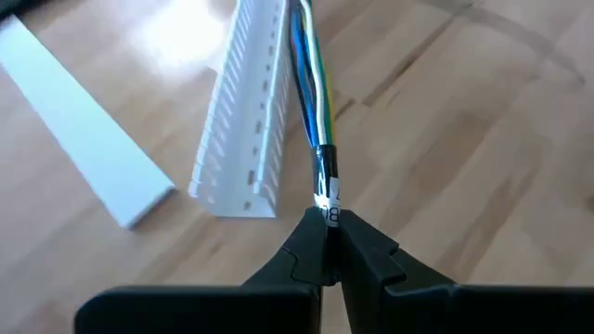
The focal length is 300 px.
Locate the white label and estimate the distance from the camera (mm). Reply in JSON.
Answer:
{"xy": [330, 201], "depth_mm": 100}

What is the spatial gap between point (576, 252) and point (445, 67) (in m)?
0.179

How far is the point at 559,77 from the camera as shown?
0.846 ft

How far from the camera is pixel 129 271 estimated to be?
0.234 metres

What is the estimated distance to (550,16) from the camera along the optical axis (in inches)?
11.48

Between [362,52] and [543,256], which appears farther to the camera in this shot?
[362,52]

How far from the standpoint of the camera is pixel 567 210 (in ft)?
0.680

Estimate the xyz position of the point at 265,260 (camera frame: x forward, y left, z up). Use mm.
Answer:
(223, 25, -67)

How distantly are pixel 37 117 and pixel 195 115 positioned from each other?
19.2 cm

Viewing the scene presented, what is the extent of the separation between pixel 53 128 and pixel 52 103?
1.61 inches

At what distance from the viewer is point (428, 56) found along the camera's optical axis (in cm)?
29.1

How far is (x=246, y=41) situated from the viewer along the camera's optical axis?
0.338m

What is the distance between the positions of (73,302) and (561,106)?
0.419m

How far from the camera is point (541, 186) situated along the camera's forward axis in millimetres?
218

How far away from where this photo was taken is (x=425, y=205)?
0.224m

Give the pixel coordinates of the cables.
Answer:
(311, 83)

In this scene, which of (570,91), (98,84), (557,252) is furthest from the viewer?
(98,84)

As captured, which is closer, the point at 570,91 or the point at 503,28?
the point at 570,91

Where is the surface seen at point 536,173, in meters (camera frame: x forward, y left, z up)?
(0.222, -0.178, -0.003)
